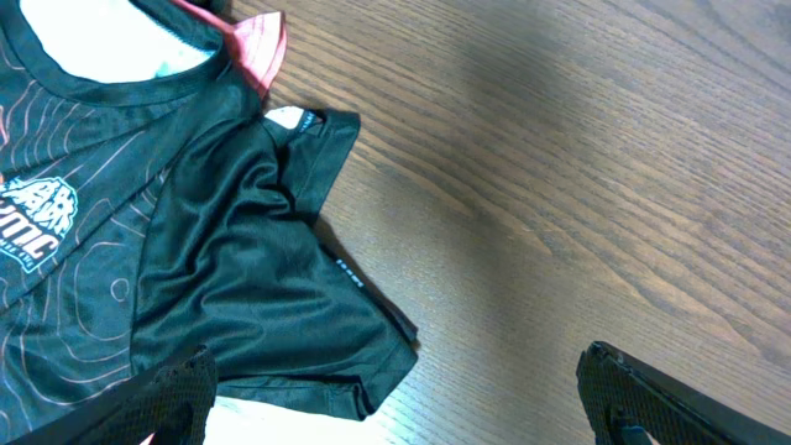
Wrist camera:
The TCP must translate sideways to align with the cloth located at (166, 186), by 6.0 inches to the left.
Aligning the TCP with the logo located at (40, 199) requires a shift to the left.
The gap from the gripper tips to the sleeve located at (245, 291) is around 8.1 inches.
The approach-axis offset between the TCP and the cloth located at (166, 186) is 6.9 inches.
The logo located at (40, 199) lies at roughly 10.4 inches from the camera.
